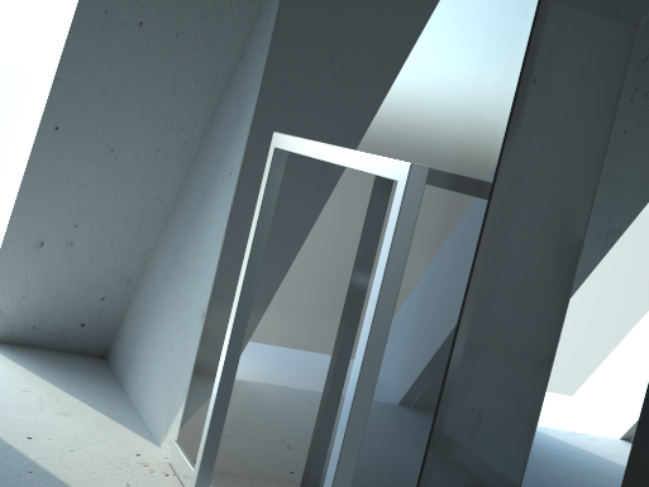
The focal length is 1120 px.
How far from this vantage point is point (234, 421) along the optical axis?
7.93 feet

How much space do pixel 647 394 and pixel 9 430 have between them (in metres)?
1.53

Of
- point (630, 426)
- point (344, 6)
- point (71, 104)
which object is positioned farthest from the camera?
point (71, 104)

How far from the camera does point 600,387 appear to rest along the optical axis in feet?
9.59

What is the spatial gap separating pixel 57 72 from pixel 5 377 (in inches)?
36.0

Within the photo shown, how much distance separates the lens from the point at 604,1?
2.98m

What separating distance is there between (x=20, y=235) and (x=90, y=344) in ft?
1.78

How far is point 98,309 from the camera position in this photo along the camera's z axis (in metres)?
3.56

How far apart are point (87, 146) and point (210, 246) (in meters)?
0.52

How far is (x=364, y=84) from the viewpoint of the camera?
2.10m

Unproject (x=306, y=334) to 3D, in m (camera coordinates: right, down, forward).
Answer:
(-0.03, 0.17, 2.13)

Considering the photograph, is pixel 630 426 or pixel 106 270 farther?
pixel 106 270

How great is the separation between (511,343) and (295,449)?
3.80 feet

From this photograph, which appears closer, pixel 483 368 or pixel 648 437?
pixel 648 437

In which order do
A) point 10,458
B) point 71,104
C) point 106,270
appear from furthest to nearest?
point 106,270
point 71,104
point 10,458

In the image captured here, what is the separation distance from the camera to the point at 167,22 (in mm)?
2833

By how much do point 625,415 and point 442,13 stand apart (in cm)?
137

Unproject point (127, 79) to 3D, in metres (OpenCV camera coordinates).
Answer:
(-0.52, -0.43, 2.94)

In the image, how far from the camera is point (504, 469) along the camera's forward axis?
3140mm

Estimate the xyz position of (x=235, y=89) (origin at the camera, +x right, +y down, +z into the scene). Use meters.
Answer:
(-0.23, -0.40, 2.90)

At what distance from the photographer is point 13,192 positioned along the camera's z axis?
3274mm

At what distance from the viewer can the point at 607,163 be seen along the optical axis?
10.1ft

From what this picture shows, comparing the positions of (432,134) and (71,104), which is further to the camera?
(71,104)
